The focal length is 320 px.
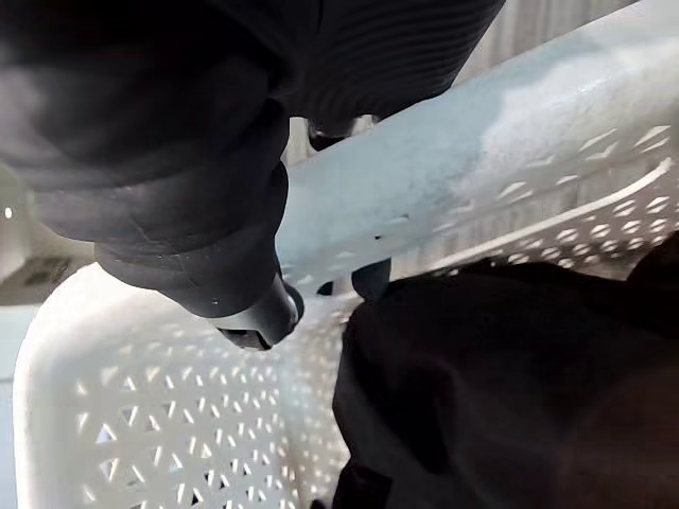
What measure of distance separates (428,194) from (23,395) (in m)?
0.129

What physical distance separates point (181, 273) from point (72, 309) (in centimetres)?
6.7

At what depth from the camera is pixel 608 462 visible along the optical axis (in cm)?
9.6

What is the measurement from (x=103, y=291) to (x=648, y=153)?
18.1 cm

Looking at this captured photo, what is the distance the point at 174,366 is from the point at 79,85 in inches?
4.75

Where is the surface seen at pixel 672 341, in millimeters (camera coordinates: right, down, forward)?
(128, 28, 117)

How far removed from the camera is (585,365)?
122 millimetres

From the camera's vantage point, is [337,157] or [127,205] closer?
[127,205]

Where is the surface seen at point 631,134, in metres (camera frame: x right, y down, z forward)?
(0.084, -0.037, 0.088)

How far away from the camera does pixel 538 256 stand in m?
0.174

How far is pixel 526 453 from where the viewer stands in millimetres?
107

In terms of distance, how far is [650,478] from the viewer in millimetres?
90

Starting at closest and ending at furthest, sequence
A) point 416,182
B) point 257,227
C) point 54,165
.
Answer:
point 54,165 < point 257,227 < point 416,182

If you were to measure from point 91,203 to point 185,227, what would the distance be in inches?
0.51

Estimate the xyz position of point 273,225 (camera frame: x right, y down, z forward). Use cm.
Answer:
(-1.2, -0.9, 6.5)

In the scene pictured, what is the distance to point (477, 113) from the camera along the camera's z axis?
79 mm

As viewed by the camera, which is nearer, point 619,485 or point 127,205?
point 127,205

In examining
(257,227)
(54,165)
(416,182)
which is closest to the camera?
(54,165)

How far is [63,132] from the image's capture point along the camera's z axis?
37mm

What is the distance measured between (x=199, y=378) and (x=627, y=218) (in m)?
0.217

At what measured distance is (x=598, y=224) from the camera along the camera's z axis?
0.156 meters

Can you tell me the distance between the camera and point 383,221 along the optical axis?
3.57 inches
